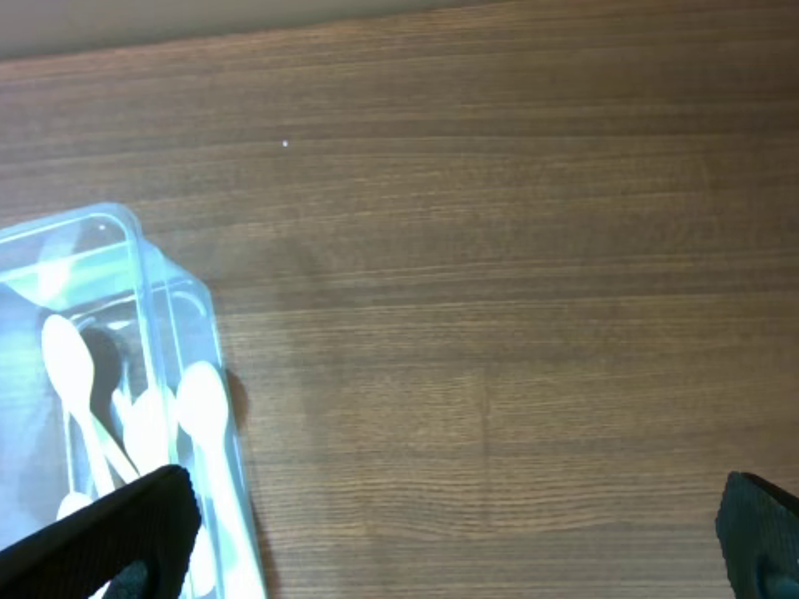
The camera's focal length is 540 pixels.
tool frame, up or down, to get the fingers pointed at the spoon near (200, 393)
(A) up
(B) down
(B) down

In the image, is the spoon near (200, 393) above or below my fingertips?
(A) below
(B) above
(B) above

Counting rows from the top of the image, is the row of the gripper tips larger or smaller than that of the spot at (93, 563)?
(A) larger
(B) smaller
(B) smaller

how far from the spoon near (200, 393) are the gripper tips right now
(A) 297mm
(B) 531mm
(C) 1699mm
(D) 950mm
(A) 297mm

